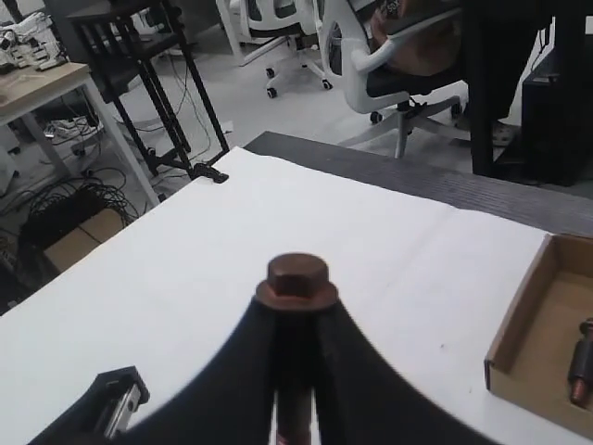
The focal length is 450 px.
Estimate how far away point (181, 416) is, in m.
0.066
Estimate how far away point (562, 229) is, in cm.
47.1
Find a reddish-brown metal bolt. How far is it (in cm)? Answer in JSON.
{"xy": [579, 388], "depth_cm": 33.3}
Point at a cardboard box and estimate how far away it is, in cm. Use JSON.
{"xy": [530, 354], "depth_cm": 37.2}
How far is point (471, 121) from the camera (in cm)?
141.2
